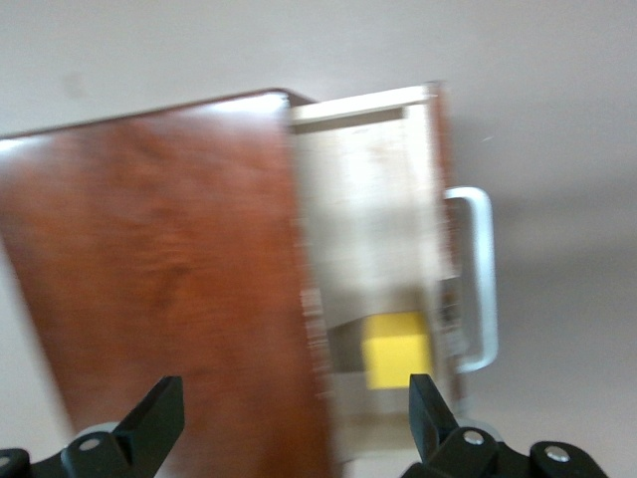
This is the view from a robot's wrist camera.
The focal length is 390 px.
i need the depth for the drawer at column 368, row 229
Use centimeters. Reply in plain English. By my estimate, the drawer at column 368, row 229 is 33.2 cm from the camera.
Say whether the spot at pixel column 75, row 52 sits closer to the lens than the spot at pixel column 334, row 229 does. No.
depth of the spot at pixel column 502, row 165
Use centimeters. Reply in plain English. Measured from the camera, the spot at pixel column 502, row 165 is 43.3 cm away.
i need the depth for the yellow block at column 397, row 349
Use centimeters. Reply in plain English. The yellow block at column 397, row 349 is at a depth of 29.8 cm.
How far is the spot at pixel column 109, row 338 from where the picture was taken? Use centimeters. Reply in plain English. Measured from the camera, the spot at pixel column 109, row 338 is 32.5 cm away.
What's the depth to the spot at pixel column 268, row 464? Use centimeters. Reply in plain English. From the viewpoint of this photo, the spot at pixel column 268, row 464 is 33.5 cm away.
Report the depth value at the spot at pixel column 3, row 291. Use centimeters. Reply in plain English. Measured from the camera, the spot at pixel column 3, row 291 is 59.8 cm away.
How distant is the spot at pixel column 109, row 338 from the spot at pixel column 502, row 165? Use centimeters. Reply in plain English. The actual distance between the spot at pixel column 502, row 165 and the spot at pixel column 109, row 338 is close to 43.2 cm.
